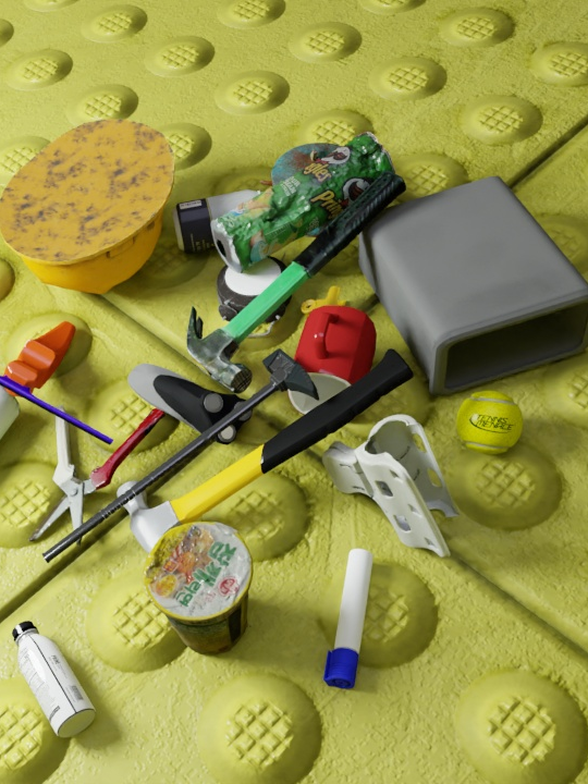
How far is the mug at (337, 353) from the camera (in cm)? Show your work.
Edge pixels: (322, 306), (322, 402)
True size across the line of sight ≈ 10.4 cm
Size in the image = 402 - 306 = 96 px
Focal length ≈ 1000 px
Distance = focal length · true size / size in the image = 1000 · 10.4 / 96 = 108.3 cm
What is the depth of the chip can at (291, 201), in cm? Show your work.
Edge pixels: (223, 262), (375, 135)
True size across the line of sight ≈ 23.4 cm
Size in the image = √((375 - 223)² + (262 - 135)²) = 198 px
Distance = focal length · true size / size in the image = 1000 · 23.4 / 198 = 118.2 cm
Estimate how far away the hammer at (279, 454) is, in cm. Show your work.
Edge pixels: (134, 536), (404, 361)
True size across the line of sight ≈ 32.2 cm
Size in the image = √((404 - 134)² + (536 - 361)²) = 322 px
Distance = focal length · true size / size in the image = 1000 · 32.2 / 322 = 100.0 cm
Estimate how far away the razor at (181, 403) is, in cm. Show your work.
Edge pixels: (130, 371), (242, 425)
True size across the line of sight ≈ 13.8 cm
Size in the image = √((242 - 130)² + (425 - 371)²) = 124 px
Distance = focal length · true size / size in the image = 1000 · 13.8 / 124 = 111.3 cm
